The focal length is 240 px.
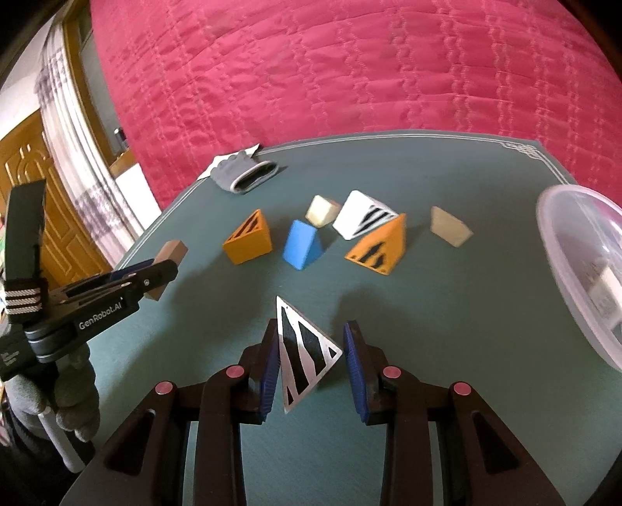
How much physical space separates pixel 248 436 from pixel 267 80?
57.9 centimetres

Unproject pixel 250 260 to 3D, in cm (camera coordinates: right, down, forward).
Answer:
(-6.2, -0.3, 23.5)

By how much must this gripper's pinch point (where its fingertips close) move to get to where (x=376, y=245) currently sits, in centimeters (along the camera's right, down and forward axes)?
(4.4, -4.9, 3.3)

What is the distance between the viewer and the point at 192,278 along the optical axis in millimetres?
244

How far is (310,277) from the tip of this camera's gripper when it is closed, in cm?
7.3

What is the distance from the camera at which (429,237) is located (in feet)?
0.63

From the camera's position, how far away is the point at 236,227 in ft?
0.96

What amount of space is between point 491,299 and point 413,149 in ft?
0.92

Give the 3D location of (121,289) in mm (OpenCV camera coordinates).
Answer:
(-116, 16, 112)

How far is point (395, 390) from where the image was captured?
6.6 centimetres

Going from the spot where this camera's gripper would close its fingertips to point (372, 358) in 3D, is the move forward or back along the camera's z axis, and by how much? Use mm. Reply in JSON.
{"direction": "back", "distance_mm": 46}

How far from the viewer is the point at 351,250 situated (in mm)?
202

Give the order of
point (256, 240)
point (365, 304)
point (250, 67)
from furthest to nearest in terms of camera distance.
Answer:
point (250, 67), point (256, 240), point (365, 304)

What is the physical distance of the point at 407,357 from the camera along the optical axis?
0.424ft

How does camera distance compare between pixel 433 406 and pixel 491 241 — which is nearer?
pixel 433 406

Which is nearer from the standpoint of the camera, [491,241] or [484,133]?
[491,241]

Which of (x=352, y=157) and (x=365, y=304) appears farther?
(x=352, y=157)

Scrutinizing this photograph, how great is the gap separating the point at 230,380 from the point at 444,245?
0.19 meters

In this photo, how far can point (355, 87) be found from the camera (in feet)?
1.22

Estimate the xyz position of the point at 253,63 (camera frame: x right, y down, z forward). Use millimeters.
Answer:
(-127, -434, 374)

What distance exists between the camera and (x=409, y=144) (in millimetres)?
340

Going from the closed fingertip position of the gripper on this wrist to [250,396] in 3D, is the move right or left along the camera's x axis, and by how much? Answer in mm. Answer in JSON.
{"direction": "left", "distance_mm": 21}

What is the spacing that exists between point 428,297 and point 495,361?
6.6 centimetres

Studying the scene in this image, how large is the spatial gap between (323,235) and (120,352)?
0.866 feet

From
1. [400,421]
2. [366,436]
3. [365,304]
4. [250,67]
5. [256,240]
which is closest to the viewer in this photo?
[400,421]

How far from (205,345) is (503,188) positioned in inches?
14.10

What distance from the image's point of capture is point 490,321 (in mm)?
124
